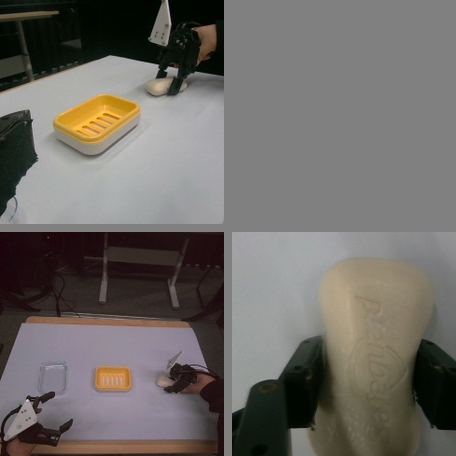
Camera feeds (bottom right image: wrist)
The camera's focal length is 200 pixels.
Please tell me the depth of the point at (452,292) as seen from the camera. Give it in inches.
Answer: It's about 4.5 inches away.
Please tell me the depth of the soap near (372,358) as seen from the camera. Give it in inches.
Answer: It's about 2.8 inches away.
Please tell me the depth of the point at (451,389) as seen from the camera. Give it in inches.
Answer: It's about 2.6 inches away.
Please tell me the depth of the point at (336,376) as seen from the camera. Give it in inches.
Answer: It's about 2.9 inches away.
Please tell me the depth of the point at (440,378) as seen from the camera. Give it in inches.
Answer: It's about 2.6 inches away.
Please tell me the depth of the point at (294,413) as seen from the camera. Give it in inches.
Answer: It's about 2.7 inches away.
